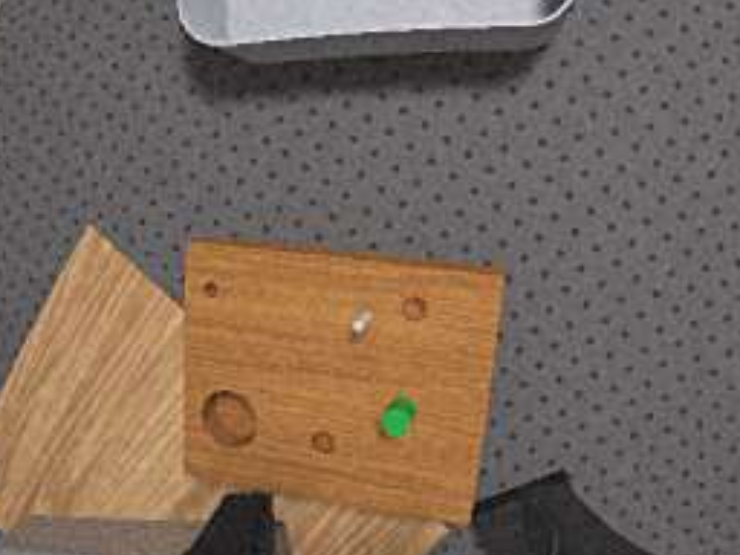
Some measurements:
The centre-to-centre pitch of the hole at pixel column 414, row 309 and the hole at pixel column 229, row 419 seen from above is 0.12 meters.
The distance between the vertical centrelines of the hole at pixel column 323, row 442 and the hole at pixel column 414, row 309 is 0.09 meters.
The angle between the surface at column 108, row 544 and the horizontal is 89°.
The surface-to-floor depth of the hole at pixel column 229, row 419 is 0.02 meters.
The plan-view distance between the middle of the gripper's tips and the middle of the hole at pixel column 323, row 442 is 0.10 meters.
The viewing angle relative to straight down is 15°.
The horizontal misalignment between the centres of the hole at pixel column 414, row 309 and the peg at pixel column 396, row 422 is 0.05 meters.
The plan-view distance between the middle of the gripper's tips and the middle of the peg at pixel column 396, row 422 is 0.06 meters.
